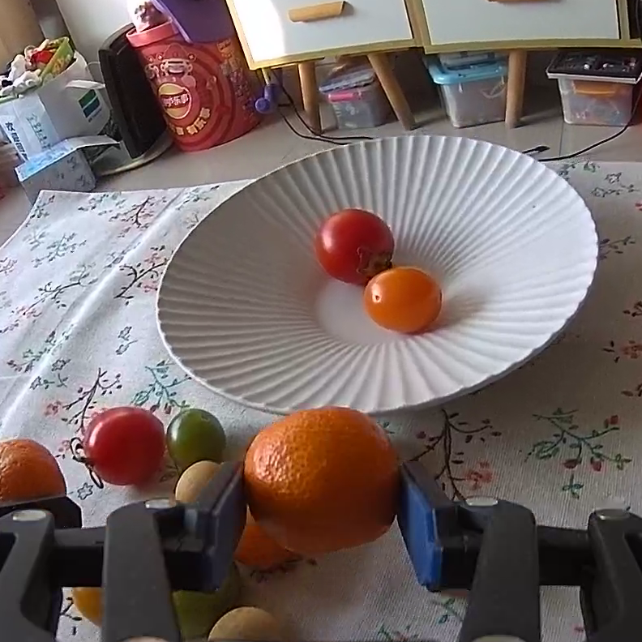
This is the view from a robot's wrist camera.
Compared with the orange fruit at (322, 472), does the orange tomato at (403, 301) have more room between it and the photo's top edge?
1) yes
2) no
2

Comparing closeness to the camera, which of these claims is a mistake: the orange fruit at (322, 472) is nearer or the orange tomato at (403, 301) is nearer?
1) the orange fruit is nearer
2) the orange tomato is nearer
2

